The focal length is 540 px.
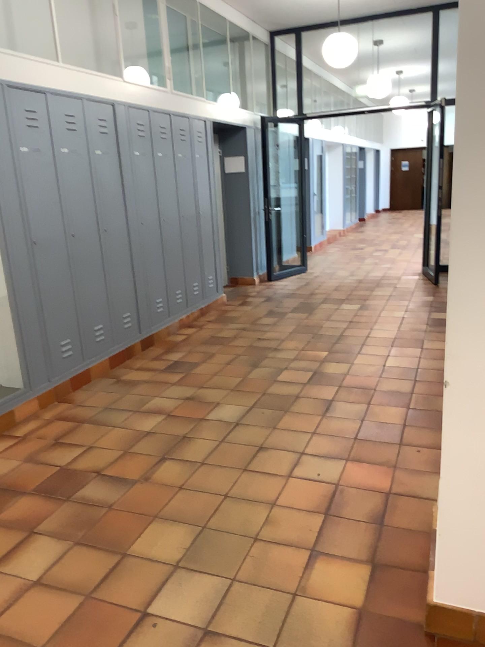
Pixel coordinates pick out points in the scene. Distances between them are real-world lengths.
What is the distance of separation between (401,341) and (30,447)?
3098mm

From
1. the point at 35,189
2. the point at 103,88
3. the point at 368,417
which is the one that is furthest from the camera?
the point at 103,88

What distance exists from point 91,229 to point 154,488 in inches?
91.8

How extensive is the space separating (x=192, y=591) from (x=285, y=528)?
1.69ft

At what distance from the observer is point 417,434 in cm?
312

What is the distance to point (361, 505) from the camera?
97.6 inches

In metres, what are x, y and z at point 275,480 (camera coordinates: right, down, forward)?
(0.17, 0.83, 2.73)

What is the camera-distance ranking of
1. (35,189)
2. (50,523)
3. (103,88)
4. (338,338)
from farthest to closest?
(338,338) > (103,88) > (35,189) > (50,523)

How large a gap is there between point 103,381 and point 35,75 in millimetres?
2239

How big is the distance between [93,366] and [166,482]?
1932 millimetres

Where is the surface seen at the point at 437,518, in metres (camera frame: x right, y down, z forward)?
(0.61, 0.63, 1.68)

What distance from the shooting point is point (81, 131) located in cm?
412

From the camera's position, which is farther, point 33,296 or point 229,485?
point 33,296

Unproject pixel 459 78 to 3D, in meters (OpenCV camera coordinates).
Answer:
(0.59, -0.64, 1.45)

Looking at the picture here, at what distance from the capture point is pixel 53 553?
7.46 ft

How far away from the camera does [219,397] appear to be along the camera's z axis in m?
3.81

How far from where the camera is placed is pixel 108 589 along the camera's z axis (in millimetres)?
2057

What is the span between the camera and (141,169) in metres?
4.88

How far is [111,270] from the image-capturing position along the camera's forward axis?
4.57m

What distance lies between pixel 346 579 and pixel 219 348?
296 centimetres

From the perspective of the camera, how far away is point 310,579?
2.05 metres

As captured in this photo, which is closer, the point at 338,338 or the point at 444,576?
the point at 444,576

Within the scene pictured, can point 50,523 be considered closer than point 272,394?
Yes
